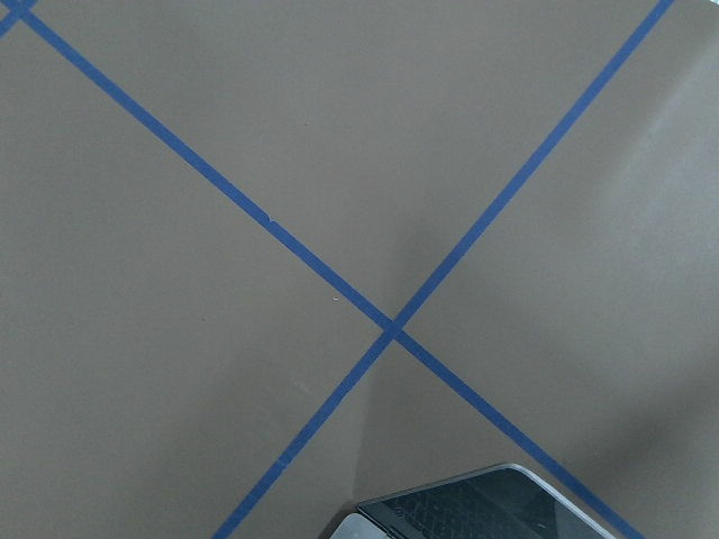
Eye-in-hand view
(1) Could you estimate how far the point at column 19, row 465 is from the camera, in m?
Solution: About 0.398 meters from the camera.
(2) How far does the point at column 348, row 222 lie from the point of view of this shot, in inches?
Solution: Maybe 16.8 inches.
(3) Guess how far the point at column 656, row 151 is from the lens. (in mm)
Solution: I'd estimate 446 millimeters.
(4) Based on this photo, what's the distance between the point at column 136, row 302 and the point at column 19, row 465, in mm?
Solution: Roughly 151 millimeters in a straight line.
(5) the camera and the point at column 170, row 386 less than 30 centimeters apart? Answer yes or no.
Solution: No.
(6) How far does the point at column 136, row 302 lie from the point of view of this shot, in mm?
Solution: I'd estimate 412 millimeters.
